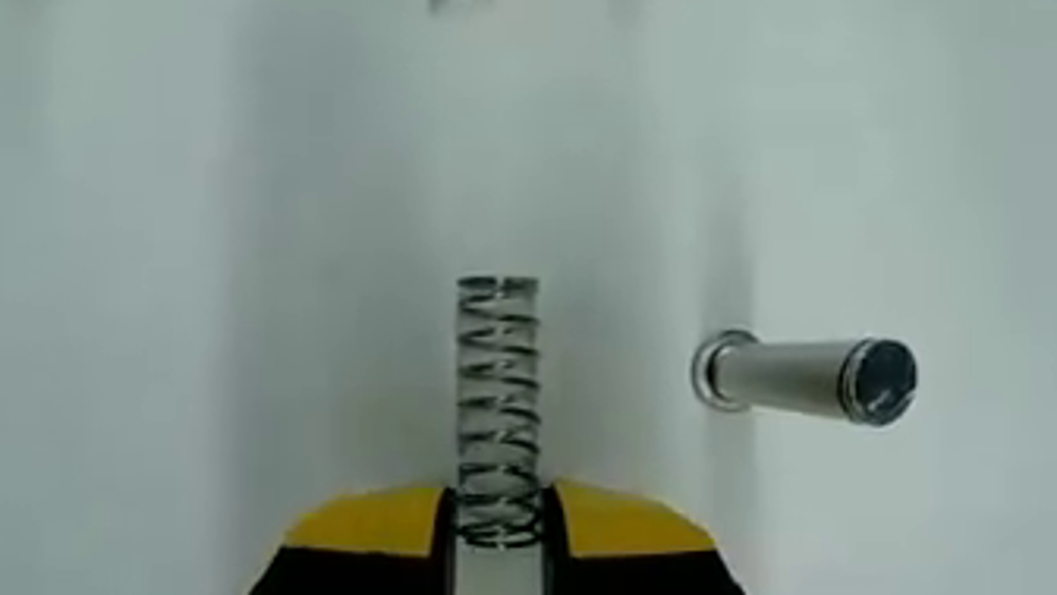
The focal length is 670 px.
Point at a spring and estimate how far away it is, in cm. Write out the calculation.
Location: (495, 306)
Opposite edges: (457, 412), (539, 412)
Span in the image = 539 − 457 = 82 px
True span ≈ 1.6 cm
Distance from the camera = focal length × true span / span in the image = 670 × 1.6 / 82 = 13.1 cm
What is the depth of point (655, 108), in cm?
13.8
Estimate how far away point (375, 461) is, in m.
0.12
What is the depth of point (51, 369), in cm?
12.6
